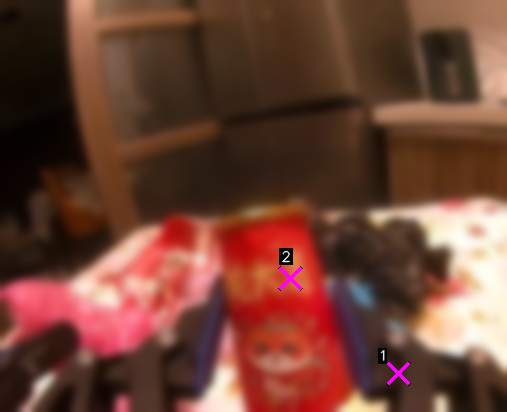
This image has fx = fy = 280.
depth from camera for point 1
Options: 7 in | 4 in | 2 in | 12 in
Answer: 2 in
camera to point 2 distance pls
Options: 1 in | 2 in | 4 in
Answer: 4 in
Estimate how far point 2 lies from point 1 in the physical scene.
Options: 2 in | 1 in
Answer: 2 in
